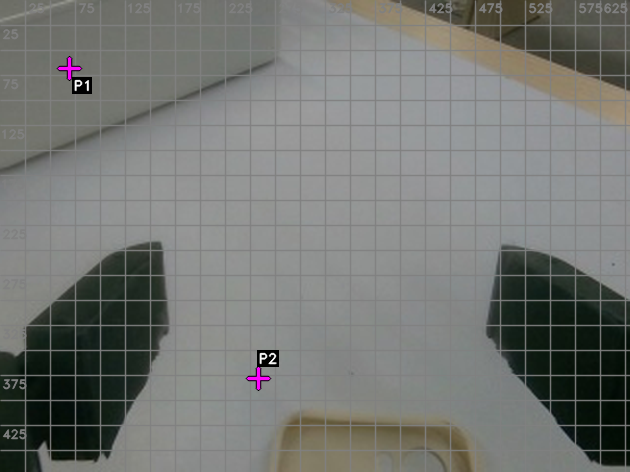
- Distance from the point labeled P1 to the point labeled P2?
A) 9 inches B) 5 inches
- A
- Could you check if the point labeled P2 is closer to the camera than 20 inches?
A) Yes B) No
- A
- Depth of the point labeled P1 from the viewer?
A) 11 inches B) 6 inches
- A
